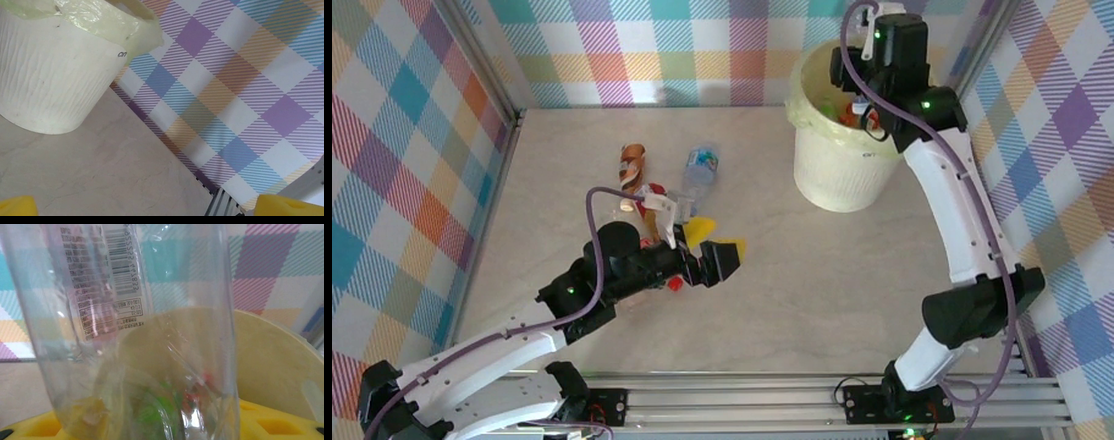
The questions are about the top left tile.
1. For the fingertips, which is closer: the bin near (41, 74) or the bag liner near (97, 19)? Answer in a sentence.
Between the bin near (41, 74) and the bag liner near (97, 19), the closer to the fingers is the bag liner.
